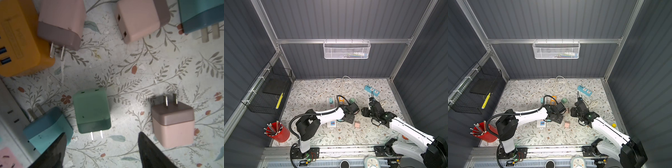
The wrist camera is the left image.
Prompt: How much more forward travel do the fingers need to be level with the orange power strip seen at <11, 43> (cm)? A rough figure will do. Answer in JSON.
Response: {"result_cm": 4}

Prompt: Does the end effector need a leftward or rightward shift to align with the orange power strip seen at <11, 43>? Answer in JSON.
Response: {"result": "left"}

